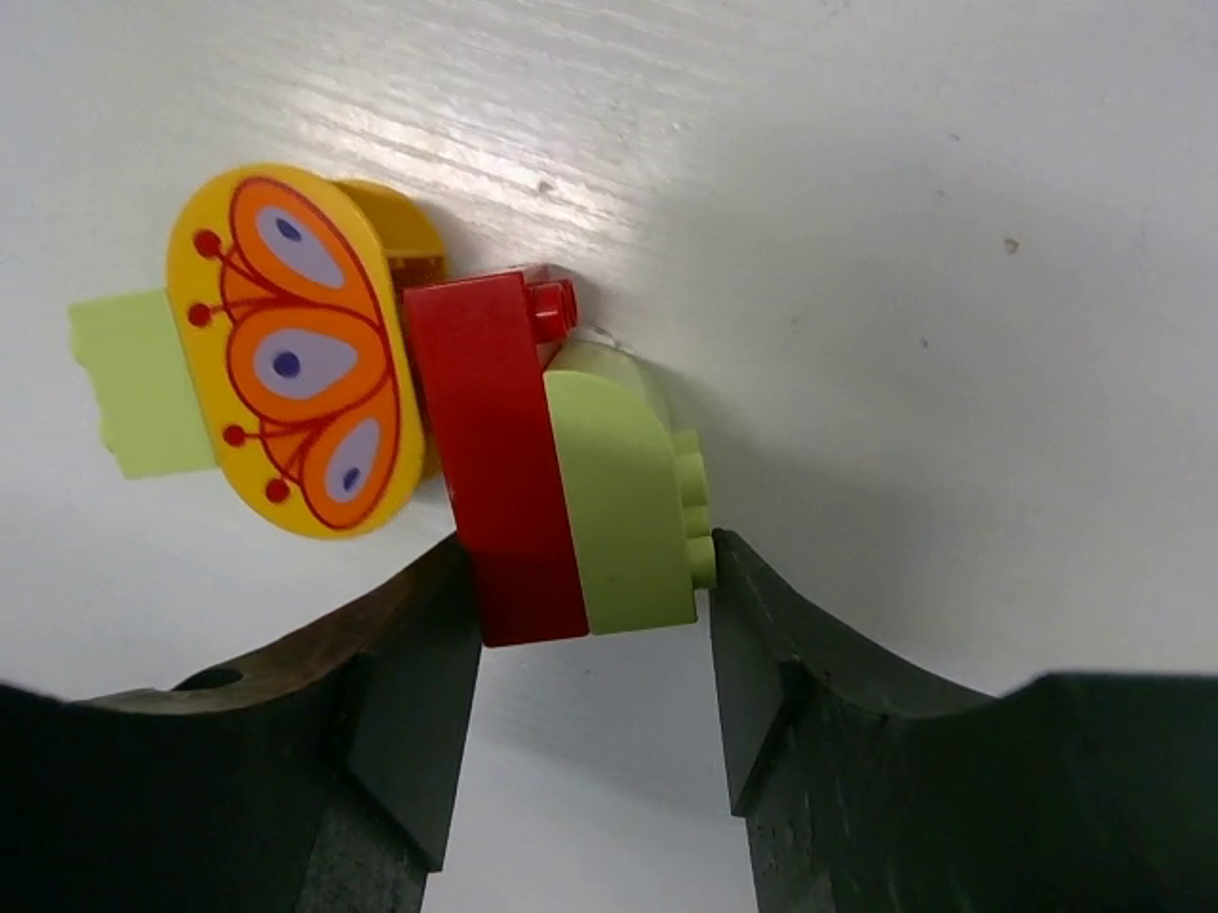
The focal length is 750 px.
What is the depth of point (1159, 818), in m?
0.030
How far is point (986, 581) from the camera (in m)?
0.155
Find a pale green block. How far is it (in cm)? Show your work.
Location: (124, 333)
Opposite edges: (112, 297), (164, 472)
Size in pixels = √((164 - 112)² + (472 - 297)²) = 183 px
Physical size ≈ 3.1 cm
Depth = focal length × physical size / size in pixels = 750 × 3.1 / 183 = 12.7 cm
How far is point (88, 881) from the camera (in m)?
0.039
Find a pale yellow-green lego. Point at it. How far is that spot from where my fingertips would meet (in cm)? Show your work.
Where the fingertips would meet: at (596, 547), depth ≈ 14.9 cm
Pale yellow-green lego: at (632, 474), depth ≈ 12.2 cm
Forward = object depth - fingertip depth = 12.2 - 14.9 = -2.7 cm
Right of the fingertips ≈ 0.7 cm
Down from the fingertips ≈ -1.5 cm
Total distance = √(forward² + right² + down²) = √((-2.7)² + 0.7² + (-1.5)²) = 3.2 cm
